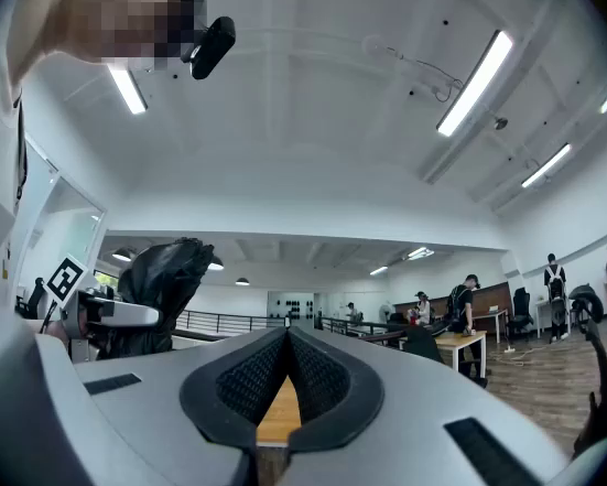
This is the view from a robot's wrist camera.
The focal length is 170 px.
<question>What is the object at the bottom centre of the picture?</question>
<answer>It is a gripper with dark, textured fingers.</answer>
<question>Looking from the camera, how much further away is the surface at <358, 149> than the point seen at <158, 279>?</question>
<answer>232 centimeters.</answer>
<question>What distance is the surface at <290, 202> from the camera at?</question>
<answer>210 centimeters.</answer>
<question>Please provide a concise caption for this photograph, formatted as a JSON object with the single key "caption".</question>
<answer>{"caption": "Wide-angle view past a robotic gripper into a bright room with people standing near tables"}</answer>
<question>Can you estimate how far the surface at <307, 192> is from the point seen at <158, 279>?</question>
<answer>216 centimeters.</answer>
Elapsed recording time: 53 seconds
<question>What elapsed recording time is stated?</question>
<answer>53 seconds</answer>
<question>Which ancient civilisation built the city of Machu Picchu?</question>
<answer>The Inca civilisation</answer>
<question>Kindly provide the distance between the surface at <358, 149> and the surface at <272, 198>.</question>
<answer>171 centimeters.</answer>
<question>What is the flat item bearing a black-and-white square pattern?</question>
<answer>It is a printed fiducial marker.</answer>
